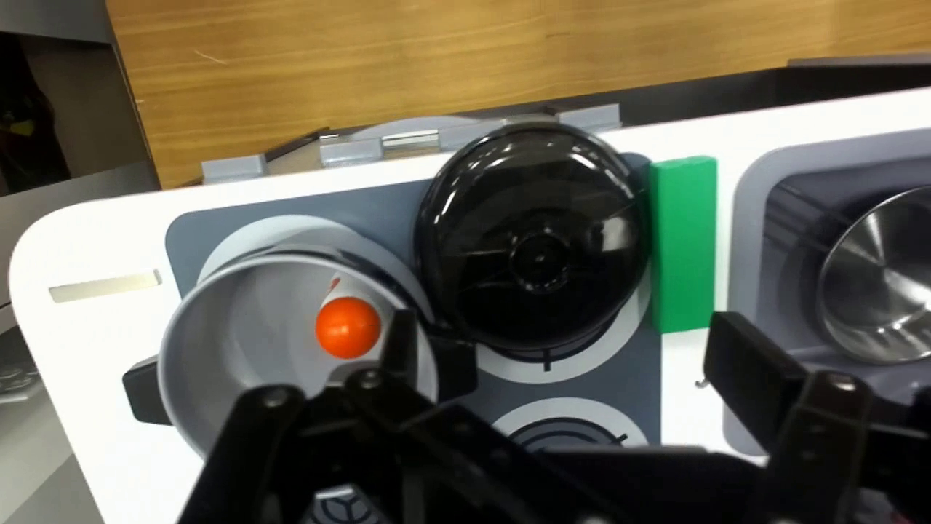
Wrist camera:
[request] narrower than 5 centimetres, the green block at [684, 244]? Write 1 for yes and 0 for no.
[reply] 1
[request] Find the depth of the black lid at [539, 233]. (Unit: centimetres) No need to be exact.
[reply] approx. 27 centimetres
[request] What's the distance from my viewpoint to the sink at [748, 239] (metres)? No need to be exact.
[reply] approx. 0.28 metres
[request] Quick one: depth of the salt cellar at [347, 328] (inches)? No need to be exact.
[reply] approx. 9 inches
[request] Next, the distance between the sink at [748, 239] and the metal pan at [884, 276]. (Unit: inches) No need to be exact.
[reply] approx. 6 inches
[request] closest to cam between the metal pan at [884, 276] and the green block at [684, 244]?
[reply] the green block
